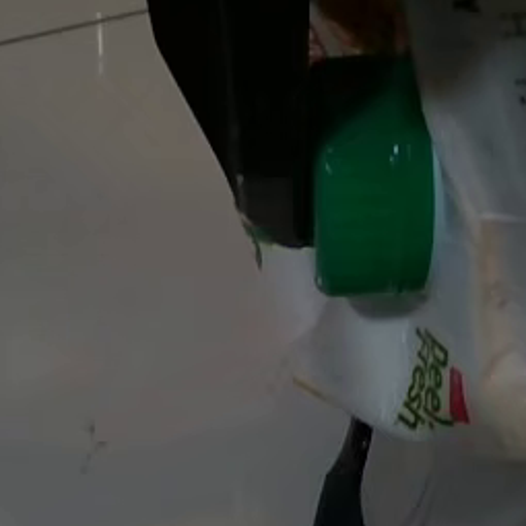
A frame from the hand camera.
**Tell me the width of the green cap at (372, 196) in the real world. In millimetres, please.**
12 mm

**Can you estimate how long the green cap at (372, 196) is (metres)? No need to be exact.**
0.02 m

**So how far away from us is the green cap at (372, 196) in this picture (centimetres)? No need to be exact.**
8 cm

